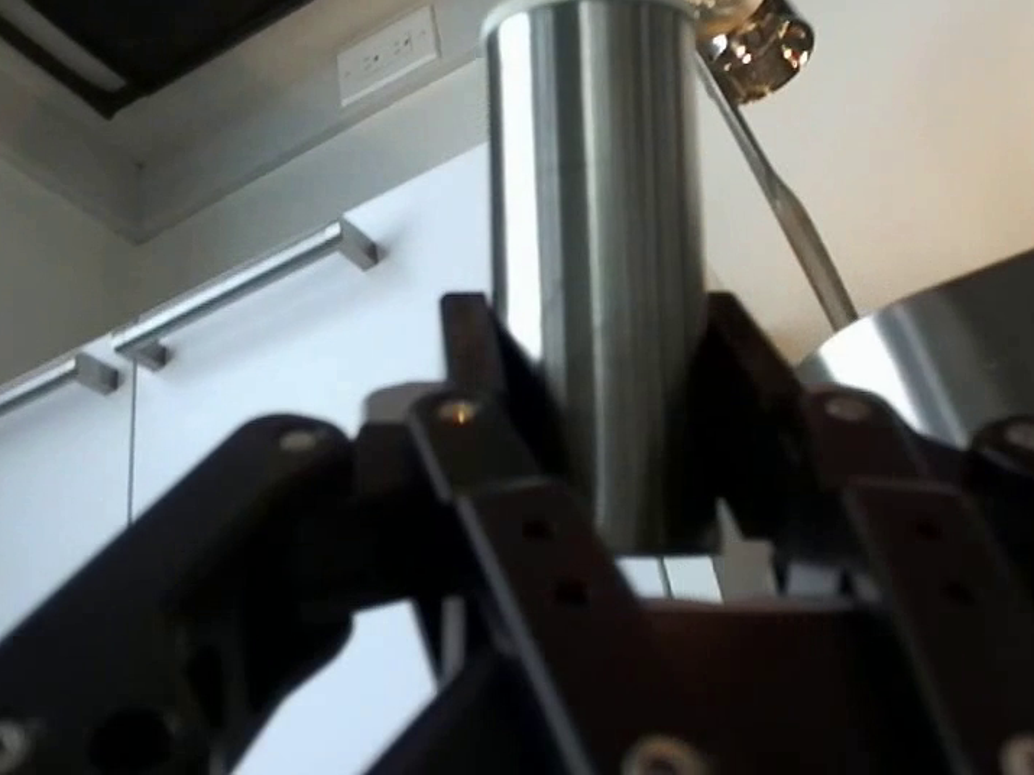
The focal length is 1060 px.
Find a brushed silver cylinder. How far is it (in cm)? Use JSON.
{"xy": [595, 153], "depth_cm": 14.9}
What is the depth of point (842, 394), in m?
0.13
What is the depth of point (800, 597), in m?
0.10
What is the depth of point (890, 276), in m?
0.76
